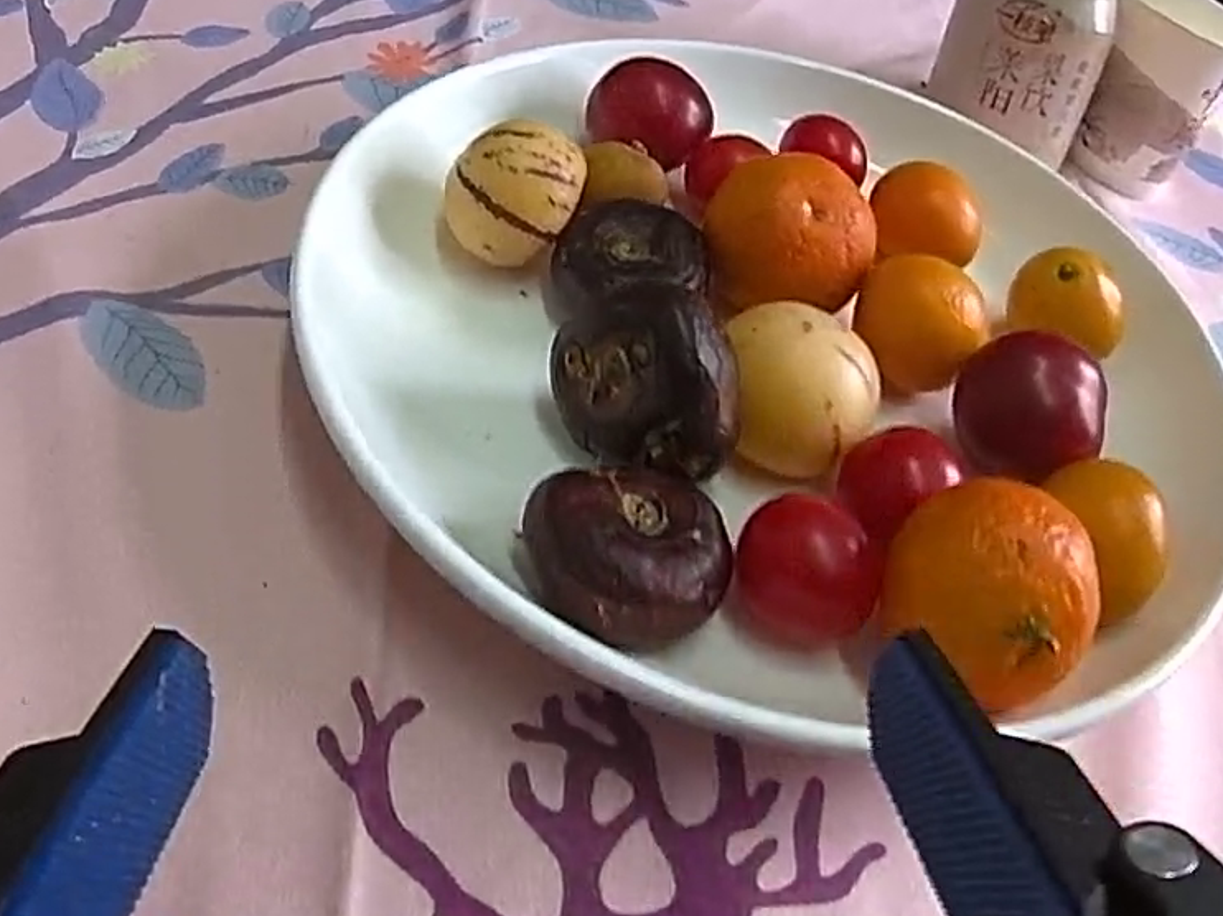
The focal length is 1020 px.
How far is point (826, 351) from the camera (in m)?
0.221
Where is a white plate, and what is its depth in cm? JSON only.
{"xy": [427, 351], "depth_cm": 24.8}
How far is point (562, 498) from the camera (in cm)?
19.2
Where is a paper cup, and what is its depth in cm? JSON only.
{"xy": [1177, 55], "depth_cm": 32.1}
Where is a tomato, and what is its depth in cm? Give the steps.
Position in the image: (801, 560)
Edges: (807, 493), (807, 646)
Size in the image = 646 - 493 = 153 px
True size ≈ 3.1 cm
Distance from the camera = focal length · true size / size in the image = 1020 · 3.1 / 153 = 20.7 cm
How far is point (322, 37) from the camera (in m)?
0.375
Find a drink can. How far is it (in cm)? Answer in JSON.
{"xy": [1030, 25], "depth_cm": 32.3}
